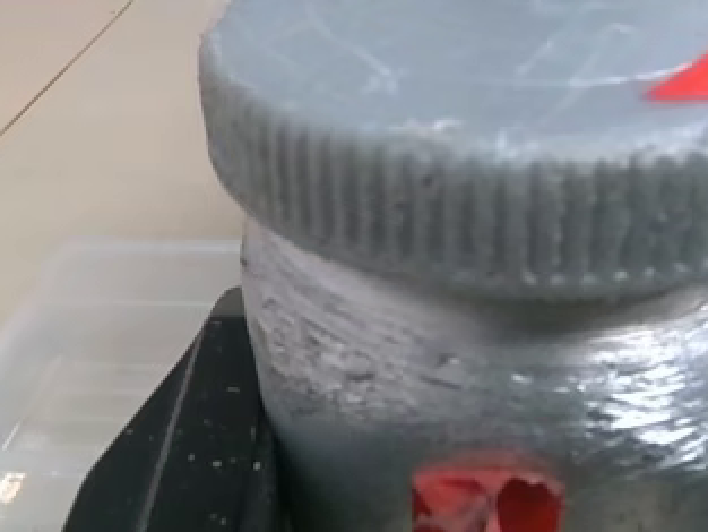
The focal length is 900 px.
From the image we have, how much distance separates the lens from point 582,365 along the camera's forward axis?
5.5 centimetres

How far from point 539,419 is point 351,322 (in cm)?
1.4

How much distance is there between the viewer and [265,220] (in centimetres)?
5.8

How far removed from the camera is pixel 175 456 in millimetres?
67

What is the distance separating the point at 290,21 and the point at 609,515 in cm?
4.1

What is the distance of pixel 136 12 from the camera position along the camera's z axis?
0.626 metres

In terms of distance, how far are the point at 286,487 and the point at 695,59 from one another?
0.144ft

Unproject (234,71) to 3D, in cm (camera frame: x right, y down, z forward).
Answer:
(-0.8, -1.3, 5.9)

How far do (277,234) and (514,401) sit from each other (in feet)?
0.061

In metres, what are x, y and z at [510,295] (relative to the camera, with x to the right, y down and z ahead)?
(0.009, 0.002, 0.053)

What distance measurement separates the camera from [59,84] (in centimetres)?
51.8

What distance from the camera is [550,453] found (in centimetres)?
5.7

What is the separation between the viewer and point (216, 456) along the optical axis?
6.6 centimetres

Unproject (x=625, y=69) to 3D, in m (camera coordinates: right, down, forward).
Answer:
(0.018, -0.013, 0.057)

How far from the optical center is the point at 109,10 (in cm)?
63.3

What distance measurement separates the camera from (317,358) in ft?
0.202

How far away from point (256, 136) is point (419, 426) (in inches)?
0.85
